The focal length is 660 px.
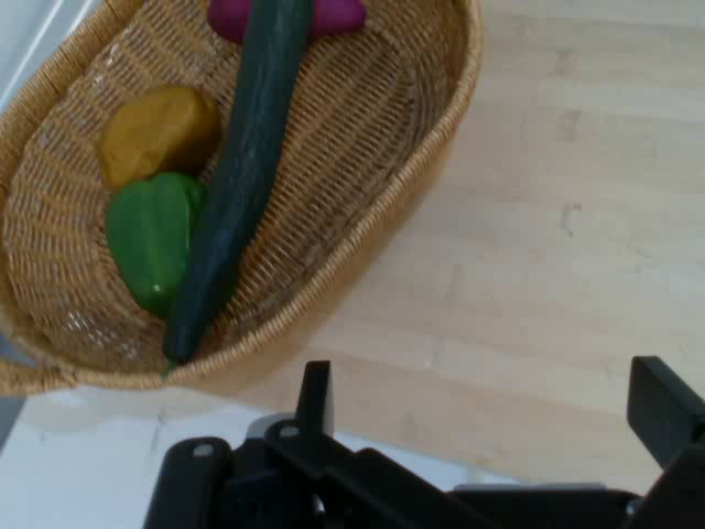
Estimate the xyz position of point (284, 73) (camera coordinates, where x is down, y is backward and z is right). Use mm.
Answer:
(-117, -411, -42)

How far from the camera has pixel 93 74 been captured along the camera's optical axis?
1.576 ft

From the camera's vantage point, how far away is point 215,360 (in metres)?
0.354

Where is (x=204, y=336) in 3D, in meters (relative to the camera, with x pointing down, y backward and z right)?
(0.045, -0.415, -0.092)

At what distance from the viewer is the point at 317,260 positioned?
17.22 inches

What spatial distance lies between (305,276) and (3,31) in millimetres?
390

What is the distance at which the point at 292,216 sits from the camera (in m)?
0.453

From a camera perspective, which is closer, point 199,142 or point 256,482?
point 256,482

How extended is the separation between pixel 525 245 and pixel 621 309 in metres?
0.067

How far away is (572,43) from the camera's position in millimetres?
464

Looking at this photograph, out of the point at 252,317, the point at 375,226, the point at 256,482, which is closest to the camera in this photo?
the point at 256,482

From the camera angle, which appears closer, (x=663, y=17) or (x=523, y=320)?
(x=523, y=320)

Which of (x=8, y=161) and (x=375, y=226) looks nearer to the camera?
(x=375, y=226)

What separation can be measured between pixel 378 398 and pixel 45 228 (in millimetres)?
259

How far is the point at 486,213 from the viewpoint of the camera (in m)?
0.431

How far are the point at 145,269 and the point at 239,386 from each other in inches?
3.68

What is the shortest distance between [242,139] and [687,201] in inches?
10.67

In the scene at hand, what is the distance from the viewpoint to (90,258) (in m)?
0.466

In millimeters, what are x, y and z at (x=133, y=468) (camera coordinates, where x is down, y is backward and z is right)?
(128, -417, -136)

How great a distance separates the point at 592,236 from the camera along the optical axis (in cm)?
41.1

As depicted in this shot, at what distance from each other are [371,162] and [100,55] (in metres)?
0.209

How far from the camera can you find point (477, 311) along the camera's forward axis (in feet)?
1.341

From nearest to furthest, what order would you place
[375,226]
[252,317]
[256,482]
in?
[256,482]
[375,226]
[252,317]
